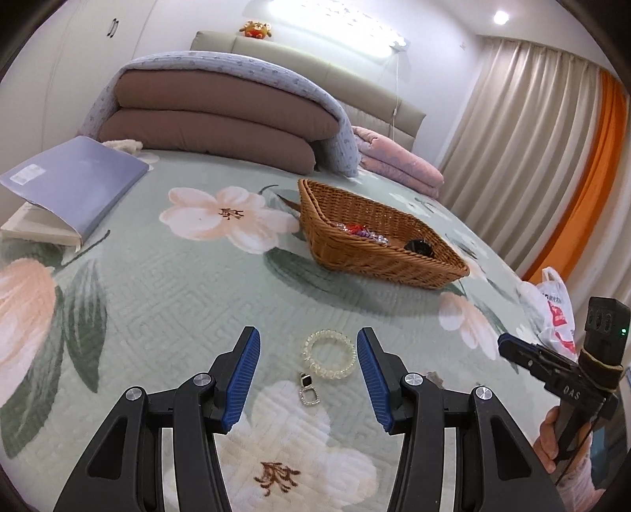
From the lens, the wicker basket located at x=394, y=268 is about 0.317 meters away.
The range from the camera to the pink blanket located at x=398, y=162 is 1.250 meters.
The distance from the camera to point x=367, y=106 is 1.521 meters.
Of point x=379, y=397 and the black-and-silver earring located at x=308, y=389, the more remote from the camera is the black-and-silver earring located at x=308, y=389.
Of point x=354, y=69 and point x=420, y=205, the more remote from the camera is point x=354, y=69.
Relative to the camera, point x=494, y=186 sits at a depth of 1.456 meters.
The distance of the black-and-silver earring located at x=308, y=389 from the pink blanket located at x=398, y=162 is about 1.391 meters.
